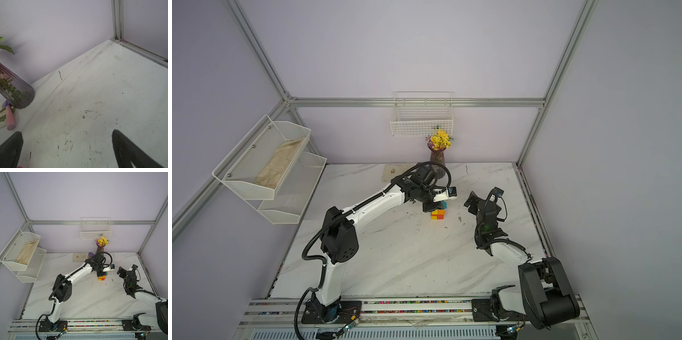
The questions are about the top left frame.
- Give me the depth of the pink cylinder near (9, 119).
A. 147 millimeters
B. 300 millimeters
C. 430 millimeters
D. 210 millimeters
- B
- Tell me how far it is between the pink cylinder near (9, 119) and pixel (24, 108).
A. 152 millimeters
B. 244 millimeters
C. 59 millimeters
D. 95 millimeters
- C
- How far from the camera would you say pixel (75, 141) is?
A. 31 millimeters
B. 121 millimeters
C. 62 millimeters
D. 236 millimeters
- D
- What distance separates pixel (143, 118) from the camera?
A. 238 millimeters
B. 153 millimeters
- A
- Say the depth of pixel (82, 13).
A. 581 millimeters
B. 387 millimeters
C. 258 millimeters
- B
- Estimate how far pixel (143, 118) lies from pixel (99, 124) in the physical scene.
A. 93 millimeters
B. 192 millimeters
C. 397 millimeters
- A
- Identify the one closer to the camera: pixel (24, 108) or pixel (29, 72).
A. pixel (24, 108)
B. pixel (29, 72)
- A
- Range to pixel (123, 109)?
A. 260 millimeters
B. 135 millimeters
- A
